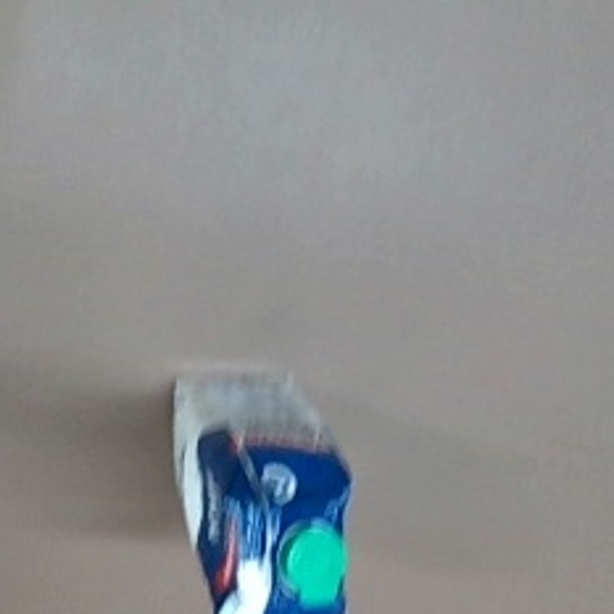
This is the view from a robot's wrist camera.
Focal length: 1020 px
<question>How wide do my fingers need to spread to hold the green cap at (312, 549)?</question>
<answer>31 mm</answer>
